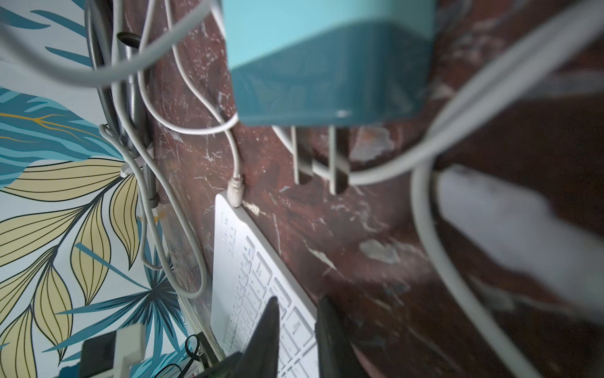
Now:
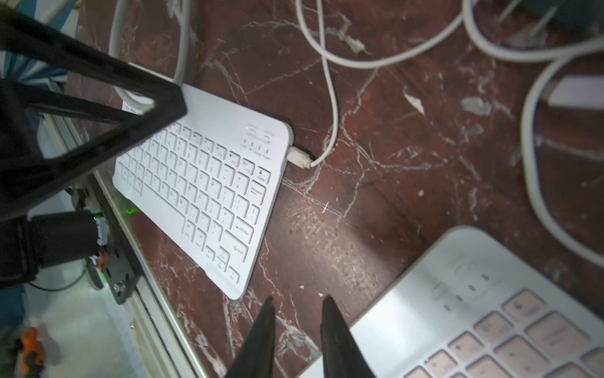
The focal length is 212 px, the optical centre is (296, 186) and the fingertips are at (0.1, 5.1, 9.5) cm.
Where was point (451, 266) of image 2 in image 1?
out of view
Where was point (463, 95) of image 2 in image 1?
[355, 238]
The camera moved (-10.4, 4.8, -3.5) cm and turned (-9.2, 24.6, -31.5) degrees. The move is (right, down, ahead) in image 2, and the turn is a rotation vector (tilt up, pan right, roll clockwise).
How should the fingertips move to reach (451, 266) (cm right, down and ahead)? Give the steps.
In image 1: out of view, so can't triangulate
Estimated depth: about 11.0 cm
Right of the camera: about 8.1 cm
Down from the camera: about 3.9 cm
From the fingertips = (right, down, depth) - fingertips = (8.1, 3.9, 11.0) - (0.1, 5.1, 9.5) = (8.0, -1.2, 1.5) cm
Is that point where the fingertips would close? no
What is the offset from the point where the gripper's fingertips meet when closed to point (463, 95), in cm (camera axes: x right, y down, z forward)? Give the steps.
In image 1: (355, 238)
Lens distortion: small
Corrected for the turn = (355, 238) rotated by (9.2, -24.6, 31.5) degrees = (240, 202)
Parallax in x = 240 - 463 = -223 px
Pixels from centre = 240 - 296 = -56 px
Depth = (focal length * move right - pixels from centre * move ahead) / parallax = (212 * (-10.4) - (-56) * (-3.5)) / (-223) = (-2204.8 - 196) / (-223) = -2400.8 / (-223) = 10.8 cm
Right of the camera: about 8.5 cm
Down from the camera: about -4.3 cm
From the fingertips = (right, down, depth) - fingertips = (8.5, -4.3, 10.8) - (0.1, 5.1, 9.5) = (8.4, -9.4, 1.3) cm
Is that point where the fingertips would close? no
